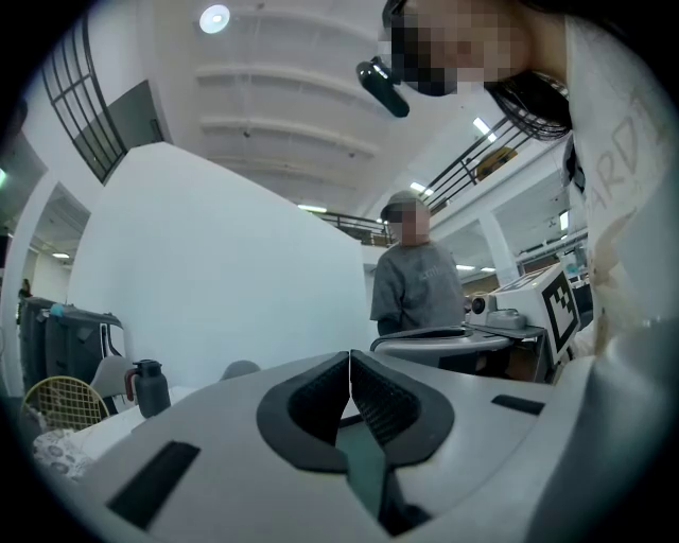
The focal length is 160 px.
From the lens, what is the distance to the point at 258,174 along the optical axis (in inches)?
163.69

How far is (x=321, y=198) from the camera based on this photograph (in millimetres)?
5139

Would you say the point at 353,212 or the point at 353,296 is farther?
the point at 353,212

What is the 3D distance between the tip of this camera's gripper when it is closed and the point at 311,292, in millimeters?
1520

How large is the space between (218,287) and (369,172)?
185.59 inches

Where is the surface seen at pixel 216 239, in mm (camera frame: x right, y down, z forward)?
(-1220, -327, 1296)

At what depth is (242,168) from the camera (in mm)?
3880

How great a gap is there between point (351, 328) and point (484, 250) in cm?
434.8

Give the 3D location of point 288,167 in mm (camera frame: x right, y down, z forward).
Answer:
(-1628, -3116, 4068)

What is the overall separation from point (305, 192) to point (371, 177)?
2.221 meters

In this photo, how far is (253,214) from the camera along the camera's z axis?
152.1 centimetres

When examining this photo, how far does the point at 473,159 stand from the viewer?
2.503 metres

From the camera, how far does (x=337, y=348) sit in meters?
1.550

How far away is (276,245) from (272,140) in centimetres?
387.0

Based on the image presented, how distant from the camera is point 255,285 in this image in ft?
4.456

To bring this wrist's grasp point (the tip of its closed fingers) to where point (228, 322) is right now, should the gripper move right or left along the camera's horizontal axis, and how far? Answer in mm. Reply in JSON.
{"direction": "left", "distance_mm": 994}

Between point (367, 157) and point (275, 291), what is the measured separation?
432.9 cm

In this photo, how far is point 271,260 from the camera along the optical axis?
4.871 feet

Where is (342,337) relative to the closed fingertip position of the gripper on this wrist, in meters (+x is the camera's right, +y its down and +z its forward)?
(-0.023, 0.623, 1.490)

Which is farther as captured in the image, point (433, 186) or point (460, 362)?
point (433, 186)

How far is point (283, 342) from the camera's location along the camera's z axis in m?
1.339

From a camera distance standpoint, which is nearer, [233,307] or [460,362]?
[460,362]

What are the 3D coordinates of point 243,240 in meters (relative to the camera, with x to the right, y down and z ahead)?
(-0.983, -0.323, 1.412)

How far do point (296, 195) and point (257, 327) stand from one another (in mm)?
4947

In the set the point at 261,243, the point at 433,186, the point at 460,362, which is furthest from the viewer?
the point at 433,186

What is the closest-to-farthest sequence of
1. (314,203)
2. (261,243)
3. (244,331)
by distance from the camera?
(244,331), (261,243), (314,203)

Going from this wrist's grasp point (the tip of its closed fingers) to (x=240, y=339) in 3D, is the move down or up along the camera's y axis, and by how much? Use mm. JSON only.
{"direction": "down", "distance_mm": 522}
